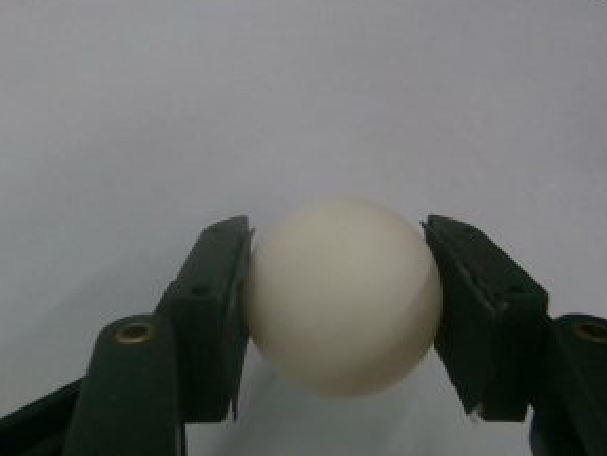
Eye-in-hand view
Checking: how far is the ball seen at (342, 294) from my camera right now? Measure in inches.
2.7 inches
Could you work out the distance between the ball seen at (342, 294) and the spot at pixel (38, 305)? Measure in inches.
4.0 inches
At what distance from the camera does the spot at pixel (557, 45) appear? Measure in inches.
10.7 inches
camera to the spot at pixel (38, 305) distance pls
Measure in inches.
5.1 inches
